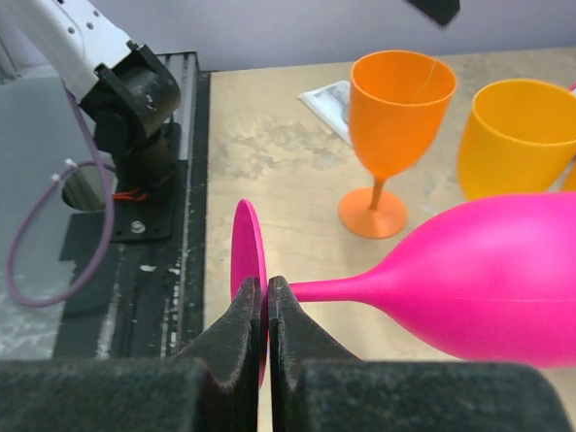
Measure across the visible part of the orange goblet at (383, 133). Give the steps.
Physical size ≈ 18.2 cm
Edge pixels: (349, 228), (413, 52)
Size in pixels = sqrt((413 - 349)^2 + (228 - 52)^2) = 187 px
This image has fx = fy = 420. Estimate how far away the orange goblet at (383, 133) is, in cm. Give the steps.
Depth = focal length * physical size / size in pixels = 420 * 18.2 / 187 = 40.9 cm
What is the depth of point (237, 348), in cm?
8.3
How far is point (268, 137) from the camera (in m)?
0.559
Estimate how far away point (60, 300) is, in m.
0.389
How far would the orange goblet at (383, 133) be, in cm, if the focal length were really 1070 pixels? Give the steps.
Depth = focal length * physical size / size in pixels = 1070 * 18.2 / 187 = 104.1 cm
